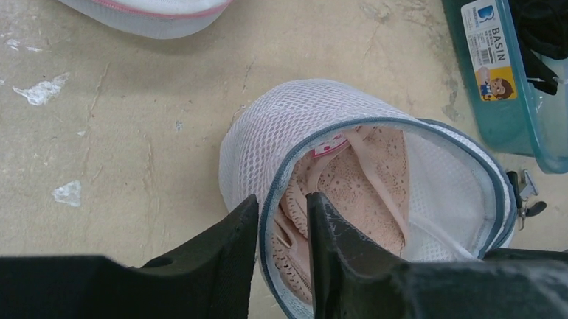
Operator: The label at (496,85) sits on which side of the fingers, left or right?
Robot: Right
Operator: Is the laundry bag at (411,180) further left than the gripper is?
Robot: No
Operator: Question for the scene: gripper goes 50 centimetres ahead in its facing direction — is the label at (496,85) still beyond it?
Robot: No
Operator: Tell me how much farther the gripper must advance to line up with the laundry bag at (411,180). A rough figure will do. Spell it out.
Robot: Seven centimetres
